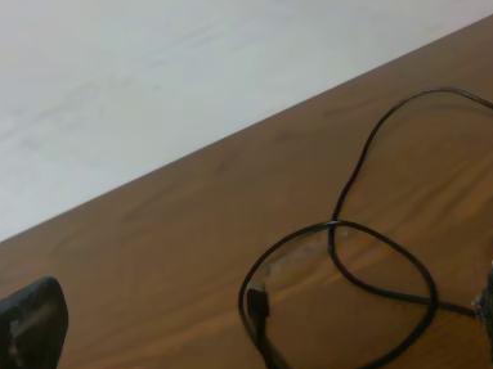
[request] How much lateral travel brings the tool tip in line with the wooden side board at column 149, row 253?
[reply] 12 centimeters to the left.
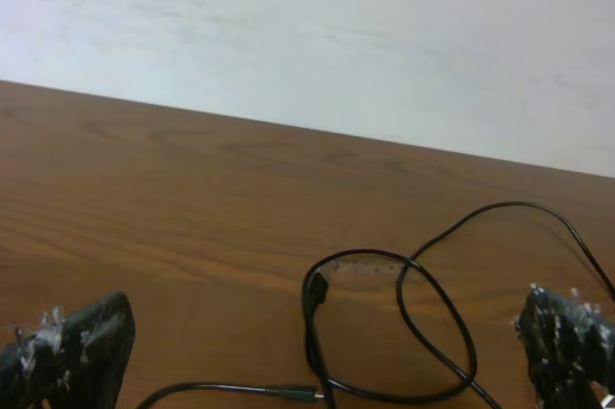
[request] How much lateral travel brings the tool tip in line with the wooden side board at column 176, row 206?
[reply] 15 centimeters to the left.
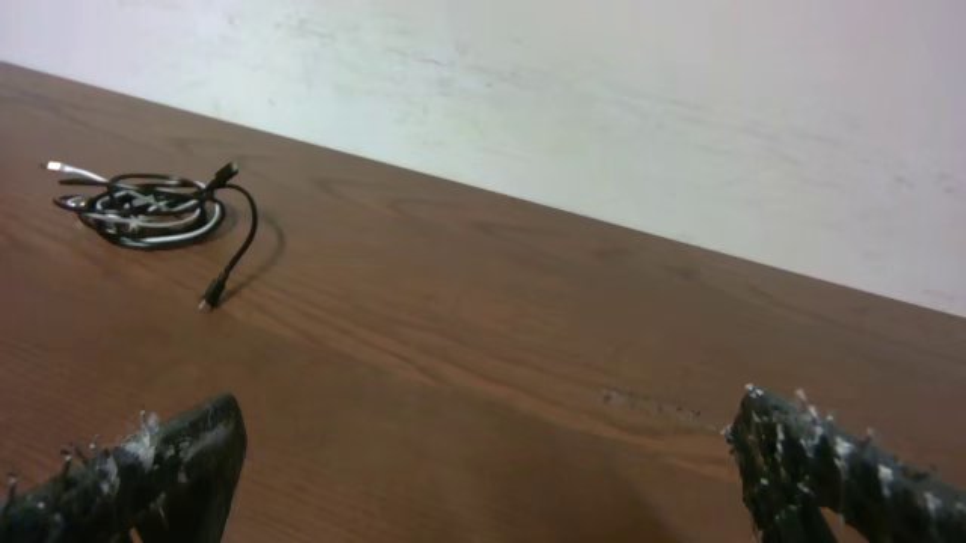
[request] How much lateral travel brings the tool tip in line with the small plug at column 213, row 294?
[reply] 20 centimeters to the left.
